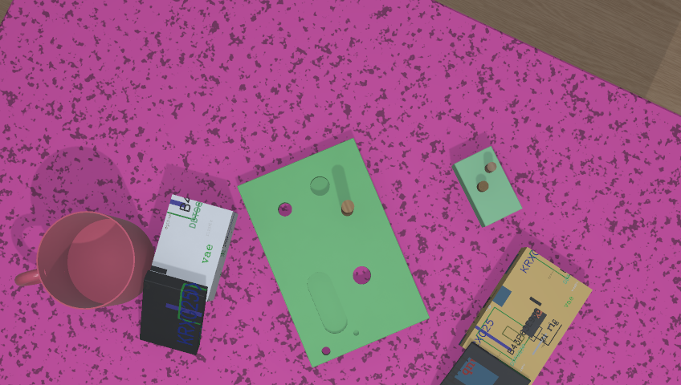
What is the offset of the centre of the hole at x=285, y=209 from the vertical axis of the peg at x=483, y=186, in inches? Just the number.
7.3
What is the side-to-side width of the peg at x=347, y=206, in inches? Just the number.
0.5
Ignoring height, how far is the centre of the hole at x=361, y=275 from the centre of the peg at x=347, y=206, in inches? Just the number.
2.5
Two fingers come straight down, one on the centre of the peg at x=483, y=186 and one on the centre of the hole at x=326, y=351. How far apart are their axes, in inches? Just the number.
8.3
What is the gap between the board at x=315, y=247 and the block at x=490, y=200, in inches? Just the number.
3.0
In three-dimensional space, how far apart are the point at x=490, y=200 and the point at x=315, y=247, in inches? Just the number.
6.6
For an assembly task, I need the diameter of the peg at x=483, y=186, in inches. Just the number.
0.4
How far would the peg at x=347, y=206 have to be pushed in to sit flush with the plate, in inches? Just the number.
2.3
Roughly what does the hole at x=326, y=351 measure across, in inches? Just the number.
0.3
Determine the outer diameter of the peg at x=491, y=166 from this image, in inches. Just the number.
0.3
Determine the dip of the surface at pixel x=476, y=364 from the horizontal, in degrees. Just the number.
24
